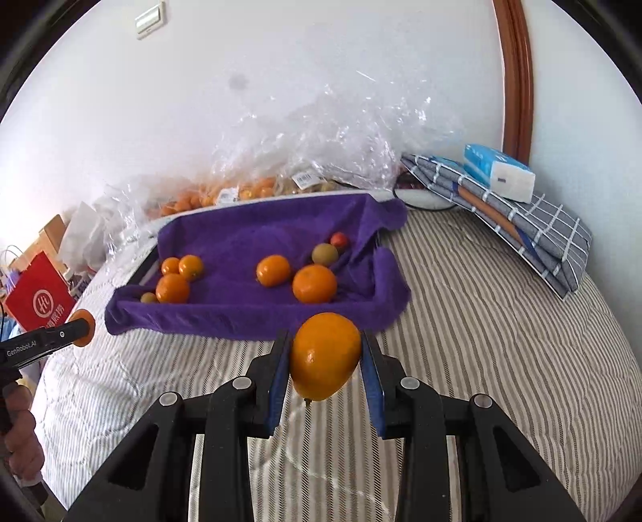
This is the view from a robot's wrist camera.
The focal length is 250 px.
Looking through the camera, the smaller orange fruit is about 0.10 meters away.
The striped bedcover lies at roughly 0.20 meters from the camera.
In this image, the depth of the tissue pack is roughly 0.28 meters.
